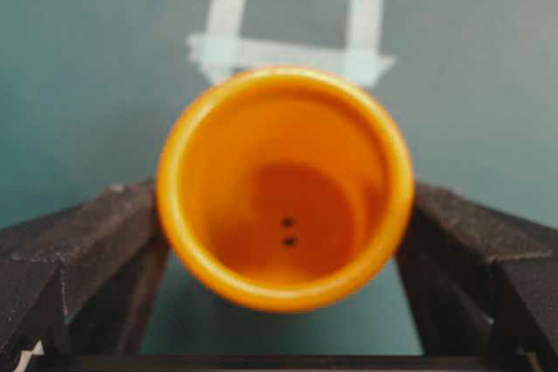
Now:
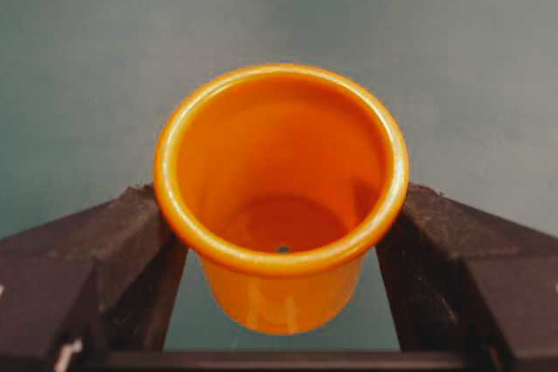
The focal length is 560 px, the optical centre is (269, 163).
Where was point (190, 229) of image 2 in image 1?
moved
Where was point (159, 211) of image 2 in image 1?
on the gripper
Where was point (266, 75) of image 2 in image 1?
moved
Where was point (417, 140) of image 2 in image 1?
out of view
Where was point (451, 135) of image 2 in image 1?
out of view
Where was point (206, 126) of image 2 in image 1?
moved
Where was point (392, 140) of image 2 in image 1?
moved
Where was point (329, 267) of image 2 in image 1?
moved
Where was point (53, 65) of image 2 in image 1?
out of view
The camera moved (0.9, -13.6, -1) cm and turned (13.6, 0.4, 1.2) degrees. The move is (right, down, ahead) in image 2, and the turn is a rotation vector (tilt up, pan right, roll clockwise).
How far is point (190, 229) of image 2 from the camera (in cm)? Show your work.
Same point in image 1: it moved, so can't triangulate
Depth by eye ~ 11.3 cm
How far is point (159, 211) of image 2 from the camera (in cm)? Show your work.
Same point in image 1: it moves with the camera, so can't triangulate
Depth by eye ~ 11.8 cm
